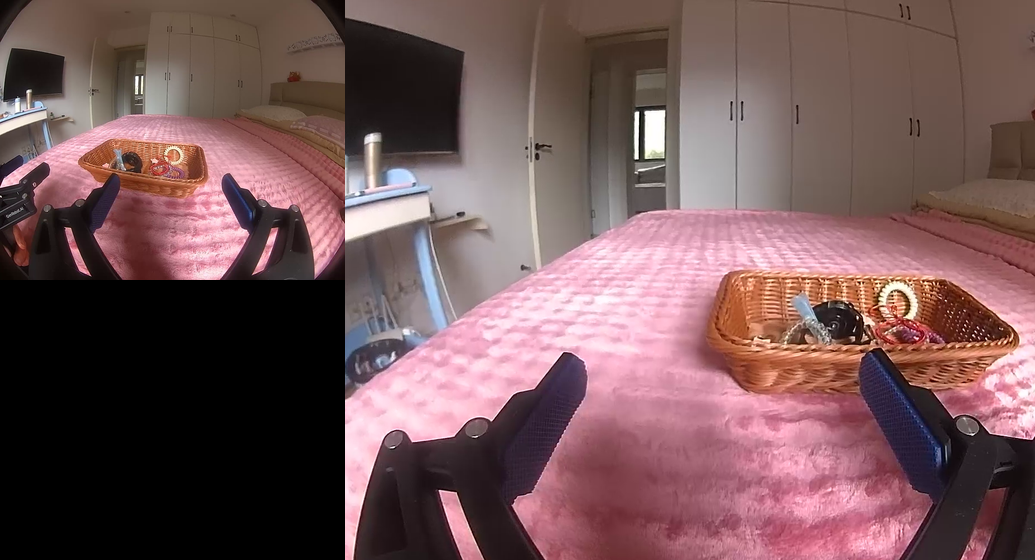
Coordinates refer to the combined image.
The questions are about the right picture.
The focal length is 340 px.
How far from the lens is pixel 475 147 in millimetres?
1545

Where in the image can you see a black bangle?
(837, 322)

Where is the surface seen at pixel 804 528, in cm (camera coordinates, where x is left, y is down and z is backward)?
(-5.8, 13.9, -14.4)

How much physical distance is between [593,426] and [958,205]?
1.52m

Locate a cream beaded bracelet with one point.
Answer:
(898,298)

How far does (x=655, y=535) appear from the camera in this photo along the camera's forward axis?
0.484 ft

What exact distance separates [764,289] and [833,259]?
33.5 centimetres

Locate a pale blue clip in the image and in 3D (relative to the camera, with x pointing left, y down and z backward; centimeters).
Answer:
(805, 313), at (-10.4, 3.2, -29.8)

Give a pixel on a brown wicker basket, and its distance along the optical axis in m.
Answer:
(965, 353), 0.199 m

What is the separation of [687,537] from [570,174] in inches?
110.48

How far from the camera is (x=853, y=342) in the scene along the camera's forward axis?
28.8cm

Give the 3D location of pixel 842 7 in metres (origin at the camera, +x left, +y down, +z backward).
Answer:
(-0.976, -1.829, -1.598)

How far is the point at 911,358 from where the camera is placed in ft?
0.68

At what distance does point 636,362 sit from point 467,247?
1.73 meters

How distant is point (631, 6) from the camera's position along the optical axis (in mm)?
2109

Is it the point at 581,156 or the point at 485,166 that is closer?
the point at 485,166

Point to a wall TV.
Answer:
(378, 89)

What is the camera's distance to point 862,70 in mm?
1734

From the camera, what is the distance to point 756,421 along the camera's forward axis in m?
0.24

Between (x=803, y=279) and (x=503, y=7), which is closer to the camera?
(x=803, y=279)

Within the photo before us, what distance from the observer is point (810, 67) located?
1782 millimetres

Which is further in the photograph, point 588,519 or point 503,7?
point 503,7
